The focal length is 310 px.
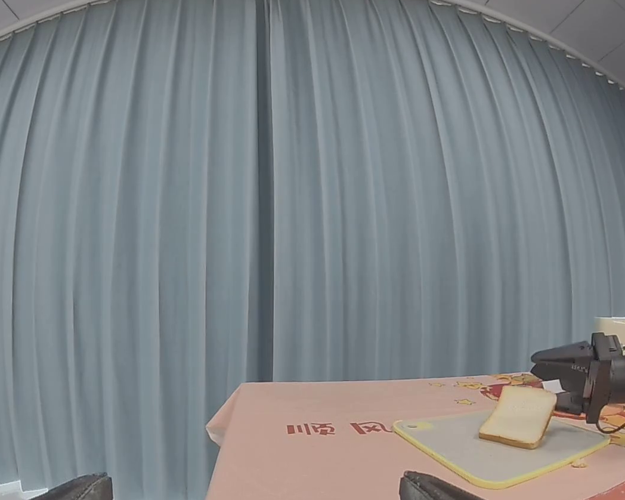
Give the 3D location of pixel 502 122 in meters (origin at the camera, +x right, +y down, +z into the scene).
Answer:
(1.016, -0.708, 1.577)

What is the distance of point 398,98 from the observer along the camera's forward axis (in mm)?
1475

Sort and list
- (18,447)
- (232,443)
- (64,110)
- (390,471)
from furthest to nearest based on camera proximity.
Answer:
(64,110)
(18,447)
(232,443)
(390,471)

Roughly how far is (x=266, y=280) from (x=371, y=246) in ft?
1.464

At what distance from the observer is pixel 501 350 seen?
1.328 m

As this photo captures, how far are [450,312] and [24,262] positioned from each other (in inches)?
75.17

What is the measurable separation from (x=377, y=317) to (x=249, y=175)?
75.4 cm

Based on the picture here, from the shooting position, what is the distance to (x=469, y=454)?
0.281m

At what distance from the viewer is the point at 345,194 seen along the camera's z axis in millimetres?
1324

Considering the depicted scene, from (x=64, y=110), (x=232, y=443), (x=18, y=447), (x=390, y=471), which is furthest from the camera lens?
(x=64, y=110)

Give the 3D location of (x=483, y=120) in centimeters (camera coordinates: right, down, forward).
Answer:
(89.3, -69.2, 155.8)

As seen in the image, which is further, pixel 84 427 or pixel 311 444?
pixel 84 427

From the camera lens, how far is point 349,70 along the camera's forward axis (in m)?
1.476

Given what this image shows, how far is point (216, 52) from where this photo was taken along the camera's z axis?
1.392m

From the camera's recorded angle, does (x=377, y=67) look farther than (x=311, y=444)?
Yes

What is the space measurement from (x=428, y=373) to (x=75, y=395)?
59.57 inches

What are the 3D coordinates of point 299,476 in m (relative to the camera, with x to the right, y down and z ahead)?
(-0.004, 0.206, 0.238)

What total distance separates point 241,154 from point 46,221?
92.7 cm

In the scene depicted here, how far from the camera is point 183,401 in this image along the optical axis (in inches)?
41.17

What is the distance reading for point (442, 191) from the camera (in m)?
1.411

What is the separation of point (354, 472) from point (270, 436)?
13.1cm

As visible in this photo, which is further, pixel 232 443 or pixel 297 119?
pixel 297 119

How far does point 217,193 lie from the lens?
1.225 m
